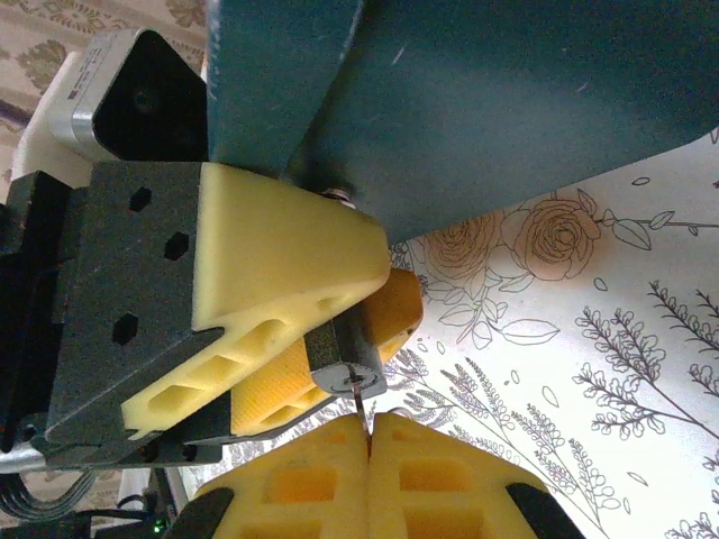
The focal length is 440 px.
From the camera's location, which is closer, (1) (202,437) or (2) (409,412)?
(1) (202,437)

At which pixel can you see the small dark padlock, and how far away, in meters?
[349, 363], 0.088 meters

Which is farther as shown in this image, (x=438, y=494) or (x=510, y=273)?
(x=510, y=273)

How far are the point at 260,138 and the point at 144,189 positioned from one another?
0.111 ft

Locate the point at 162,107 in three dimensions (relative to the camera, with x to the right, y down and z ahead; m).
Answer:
(-0.066, -0.053, 0.142)

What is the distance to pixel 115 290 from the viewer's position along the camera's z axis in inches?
3.25

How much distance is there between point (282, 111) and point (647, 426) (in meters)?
0.115

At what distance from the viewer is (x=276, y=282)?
0.078m

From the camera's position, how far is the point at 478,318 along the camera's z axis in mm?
159

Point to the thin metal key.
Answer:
(358, 403)

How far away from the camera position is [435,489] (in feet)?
0.241

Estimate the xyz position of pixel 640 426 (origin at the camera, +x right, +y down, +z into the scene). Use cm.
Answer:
(7.2, 4.1, 11.2)

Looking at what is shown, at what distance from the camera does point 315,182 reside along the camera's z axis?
9.5 centimetres

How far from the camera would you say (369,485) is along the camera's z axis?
0.210 feet

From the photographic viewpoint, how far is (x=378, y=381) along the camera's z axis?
0.098 m

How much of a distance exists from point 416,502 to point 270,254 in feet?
0.153

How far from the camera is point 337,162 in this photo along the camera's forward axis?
0.083 metres

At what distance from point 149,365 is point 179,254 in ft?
0.069

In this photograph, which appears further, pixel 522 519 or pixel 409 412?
pixel 409 412
